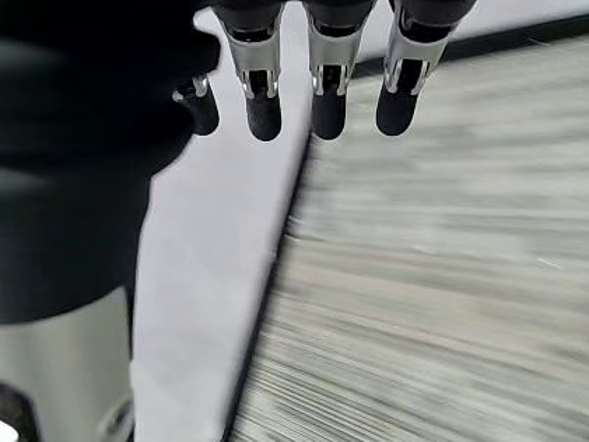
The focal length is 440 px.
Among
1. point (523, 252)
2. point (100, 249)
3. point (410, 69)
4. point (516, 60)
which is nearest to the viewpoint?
point (100, 249)

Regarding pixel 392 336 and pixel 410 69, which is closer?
pixel 410 69

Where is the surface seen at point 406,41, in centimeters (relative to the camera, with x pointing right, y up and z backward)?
(3.8, 6.1, -15.1)

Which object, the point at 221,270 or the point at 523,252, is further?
the point at 221,270

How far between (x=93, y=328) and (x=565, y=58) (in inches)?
34.32

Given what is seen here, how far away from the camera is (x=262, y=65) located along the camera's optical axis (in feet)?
0.520

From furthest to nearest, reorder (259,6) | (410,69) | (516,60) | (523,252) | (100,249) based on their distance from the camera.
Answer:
(516,60), (523,252), (410,69), (259,6), (100,249)

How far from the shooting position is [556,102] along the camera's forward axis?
71.6 centimetres

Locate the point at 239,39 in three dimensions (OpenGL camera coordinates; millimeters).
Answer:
(-18, 59, -144)

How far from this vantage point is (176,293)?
0.729 m

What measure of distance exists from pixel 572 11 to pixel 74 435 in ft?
2.905

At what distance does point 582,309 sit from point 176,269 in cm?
59.5

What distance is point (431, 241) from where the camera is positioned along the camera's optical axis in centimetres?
74.1

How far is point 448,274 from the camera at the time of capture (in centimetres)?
70.3

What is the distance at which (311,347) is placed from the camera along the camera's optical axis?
78.5cm

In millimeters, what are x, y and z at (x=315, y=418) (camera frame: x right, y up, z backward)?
(35, -328, -729)

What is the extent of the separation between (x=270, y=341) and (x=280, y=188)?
311 mm

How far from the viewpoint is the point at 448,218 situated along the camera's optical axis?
74.0 centimetres

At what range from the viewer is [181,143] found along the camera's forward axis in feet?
0.217

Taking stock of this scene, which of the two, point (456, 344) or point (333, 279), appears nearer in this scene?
point (456, 344)

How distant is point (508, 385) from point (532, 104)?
1.482 feet

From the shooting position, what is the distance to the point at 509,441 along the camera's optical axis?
0.573 m

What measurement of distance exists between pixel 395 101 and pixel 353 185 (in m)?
0.685
